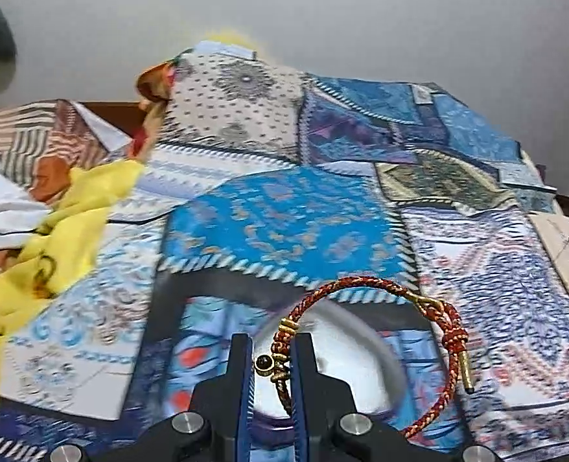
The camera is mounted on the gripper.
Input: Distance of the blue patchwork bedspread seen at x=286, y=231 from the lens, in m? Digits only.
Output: 0.360
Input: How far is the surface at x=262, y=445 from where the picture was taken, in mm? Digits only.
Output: 209
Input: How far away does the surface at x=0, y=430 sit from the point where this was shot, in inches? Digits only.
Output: 8.4
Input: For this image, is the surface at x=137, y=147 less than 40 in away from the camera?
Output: yes
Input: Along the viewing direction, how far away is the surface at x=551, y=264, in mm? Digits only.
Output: 349
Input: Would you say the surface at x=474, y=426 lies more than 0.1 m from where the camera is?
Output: yes
